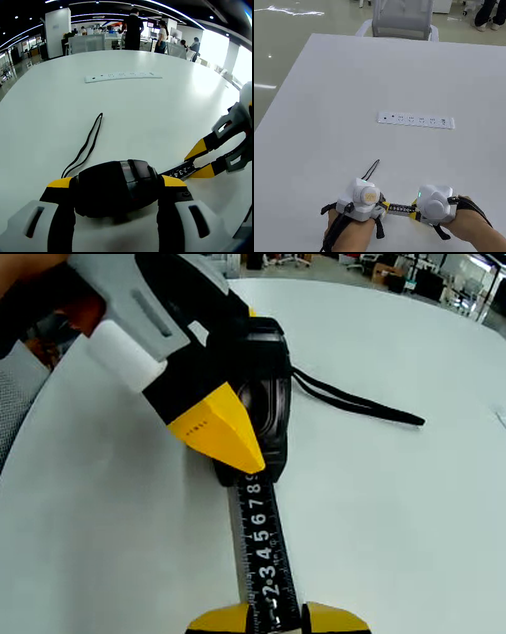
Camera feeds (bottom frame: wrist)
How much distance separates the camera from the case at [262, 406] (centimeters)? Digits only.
13.1
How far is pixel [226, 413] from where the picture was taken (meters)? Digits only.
0.110
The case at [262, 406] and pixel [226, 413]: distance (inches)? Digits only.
1.1
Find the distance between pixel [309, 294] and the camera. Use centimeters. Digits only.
42.4
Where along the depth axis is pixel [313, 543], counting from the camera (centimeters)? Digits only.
13.9
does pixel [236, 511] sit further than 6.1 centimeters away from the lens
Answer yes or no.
yes
